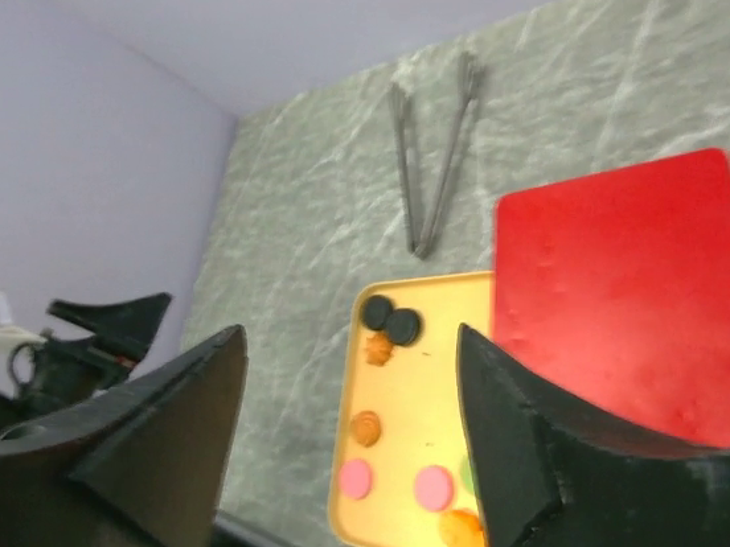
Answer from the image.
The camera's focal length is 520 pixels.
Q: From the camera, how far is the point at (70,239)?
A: roughly 83.5 centimetres
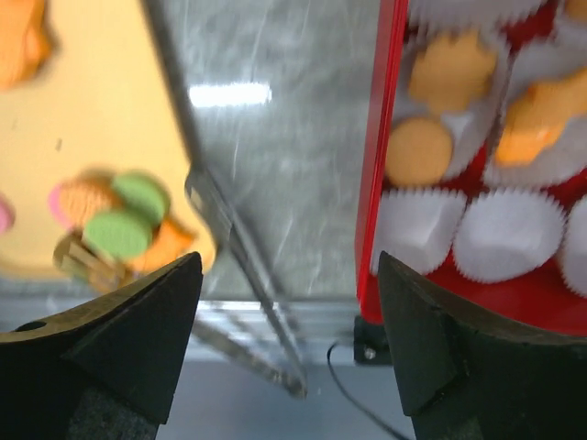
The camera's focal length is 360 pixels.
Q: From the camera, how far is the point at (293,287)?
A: roughly 31.8 centimetres
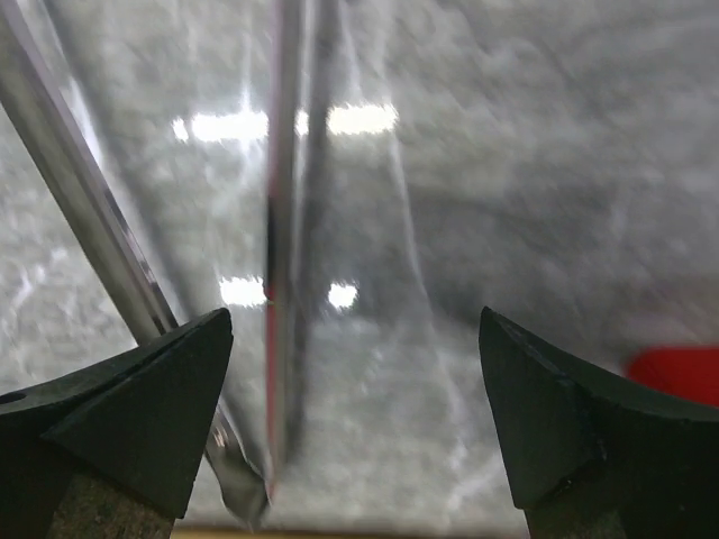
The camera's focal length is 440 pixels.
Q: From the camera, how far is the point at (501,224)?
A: roughly 14.1 centimetres
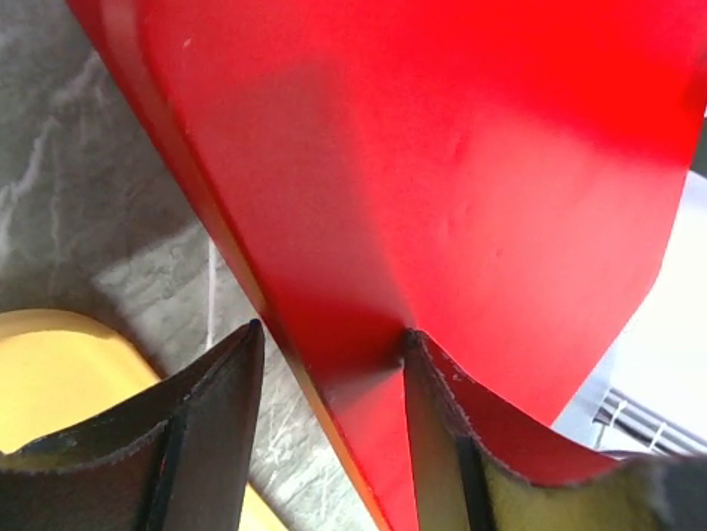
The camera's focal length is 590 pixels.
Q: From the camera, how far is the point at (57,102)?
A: roughly 12.9 centimetres
